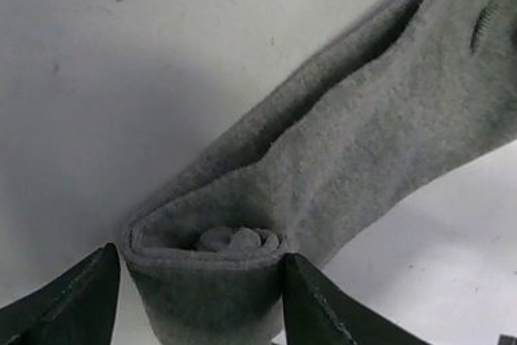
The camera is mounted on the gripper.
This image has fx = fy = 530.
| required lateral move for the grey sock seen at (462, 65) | right |
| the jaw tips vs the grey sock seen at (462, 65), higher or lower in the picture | lower |
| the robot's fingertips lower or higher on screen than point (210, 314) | higher |
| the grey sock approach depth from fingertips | 5.7 centimetres |
